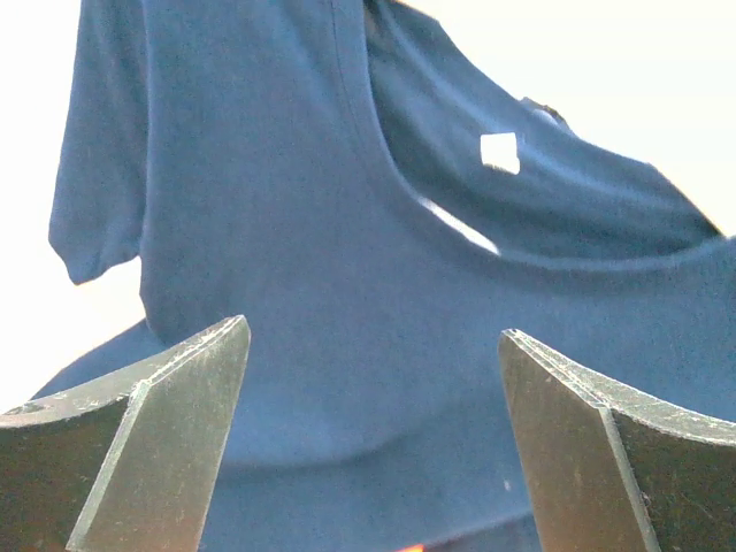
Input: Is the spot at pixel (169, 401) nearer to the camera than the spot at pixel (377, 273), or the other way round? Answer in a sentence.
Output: Between the spot at pixel (377, 273) and the spot at pixel (169, 401), the lens is nearest to the spot at pixel (169, 401).
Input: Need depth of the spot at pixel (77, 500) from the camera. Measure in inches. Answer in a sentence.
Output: Seen from the camera, the spot at pixel (77, 500) lies at a depth of 2.6 inches.
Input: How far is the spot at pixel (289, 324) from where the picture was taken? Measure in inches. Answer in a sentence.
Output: The spot at pixel (289, 324) appears at a camera distance of 11.9 inches.
